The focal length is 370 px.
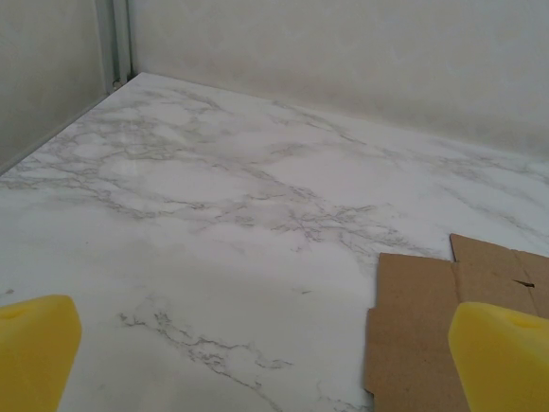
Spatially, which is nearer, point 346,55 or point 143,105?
point 143,105

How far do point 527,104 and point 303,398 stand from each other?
0.43 meters

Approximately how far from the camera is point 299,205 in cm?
30.6

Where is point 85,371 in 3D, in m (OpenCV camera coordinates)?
(-0.093, 0.081, 0.178)

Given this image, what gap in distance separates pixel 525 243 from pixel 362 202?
140 mm

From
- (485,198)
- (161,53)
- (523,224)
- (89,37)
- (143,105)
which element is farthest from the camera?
(161,53)

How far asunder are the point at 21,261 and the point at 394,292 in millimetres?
236

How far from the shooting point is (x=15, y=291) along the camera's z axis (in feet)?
0.67

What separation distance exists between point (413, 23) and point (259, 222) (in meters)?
0.30

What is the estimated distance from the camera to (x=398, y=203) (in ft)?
1.08

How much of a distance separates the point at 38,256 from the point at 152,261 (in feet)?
0.23

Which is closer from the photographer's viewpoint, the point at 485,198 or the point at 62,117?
the point at 485,198

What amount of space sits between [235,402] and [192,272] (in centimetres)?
8.4

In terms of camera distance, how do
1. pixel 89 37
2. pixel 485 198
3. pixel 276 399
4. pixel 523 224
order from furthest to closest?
1. pixel 89 37
2. pixel 485 198
3. pixel 523 224
4. pixel 276 399

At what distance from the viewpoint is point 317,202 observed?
313mm

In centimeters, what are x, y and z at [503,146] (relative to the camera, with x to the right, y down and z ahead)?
(28.8, -7.5, 47.3)

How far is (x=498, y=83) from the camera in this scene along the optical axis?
1.412ft

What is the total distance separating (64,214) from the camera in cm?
25.5

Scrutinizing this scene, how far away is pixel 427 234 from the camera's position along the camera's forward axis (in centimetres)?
30.4

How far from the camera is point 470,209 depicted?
34.1 cm

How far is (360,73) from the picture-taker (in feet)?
1.49

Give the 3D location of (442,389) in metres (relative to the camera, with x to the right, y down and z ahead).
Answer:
(0.090, 0.099, 0.202)

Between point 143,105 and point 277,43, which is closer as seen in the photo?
point 143,105
